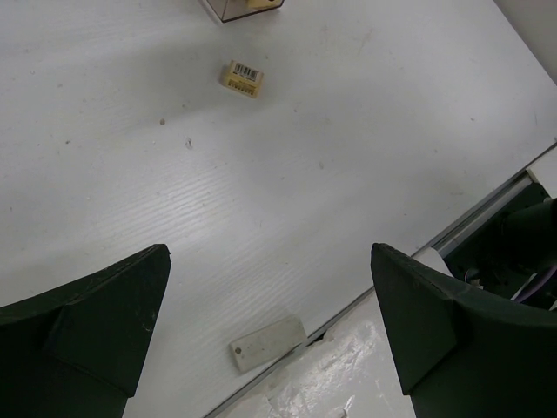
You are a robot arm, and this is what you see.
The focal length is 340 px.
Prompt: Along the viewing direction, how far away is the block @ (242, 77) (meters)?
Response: 0.303

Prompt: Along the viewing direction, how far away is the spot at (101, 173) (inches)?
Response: 9.8

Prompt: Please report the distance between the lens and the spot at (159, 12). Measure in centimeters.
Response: 31.0

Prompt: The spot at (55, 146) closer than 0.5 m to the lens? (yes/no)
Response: Yes.

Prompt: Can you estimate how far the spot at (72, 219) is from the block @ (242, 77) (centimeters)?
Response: 18.0

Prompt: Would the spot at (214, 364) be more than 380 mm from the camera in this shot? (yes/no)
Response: No.

